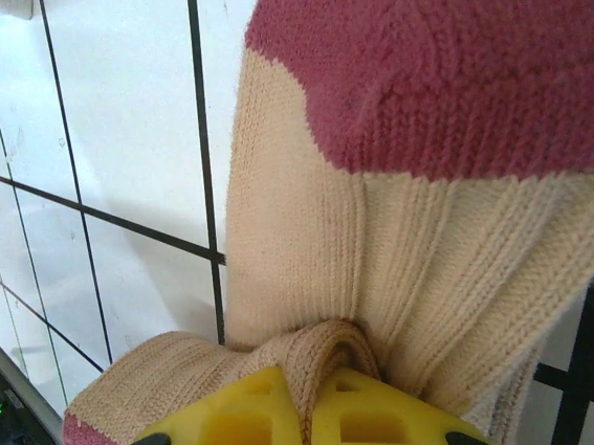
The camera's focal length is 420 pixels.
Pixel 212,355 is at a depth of 108 mm.
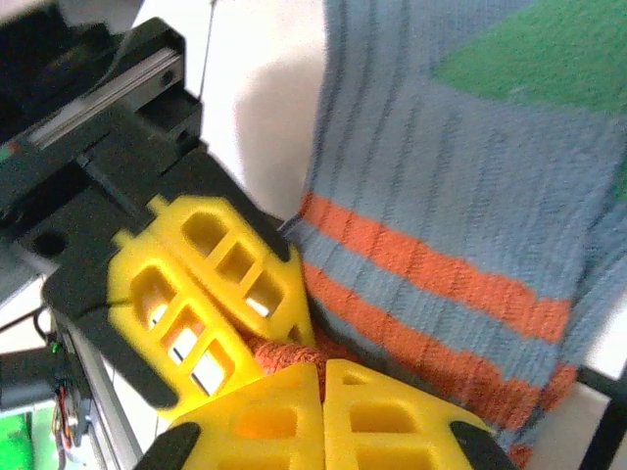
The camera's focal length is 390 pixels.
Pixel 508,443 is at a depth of 80 mm.
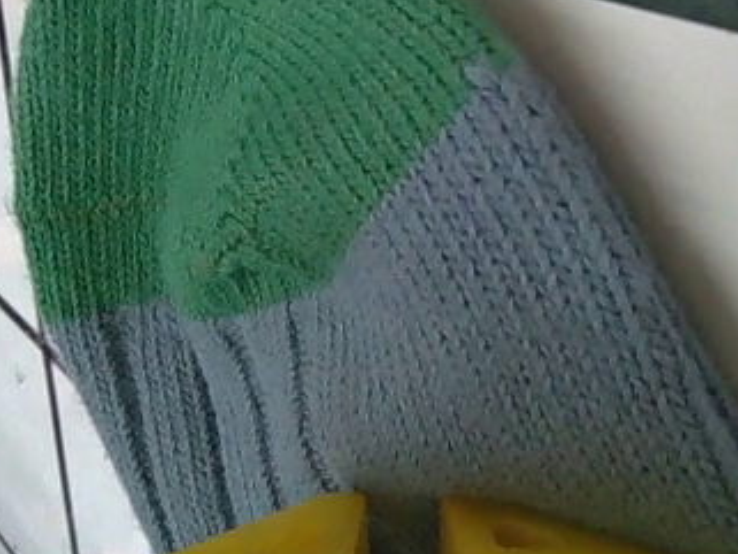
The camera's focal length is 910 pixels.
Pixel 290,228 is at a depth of 93 mm.
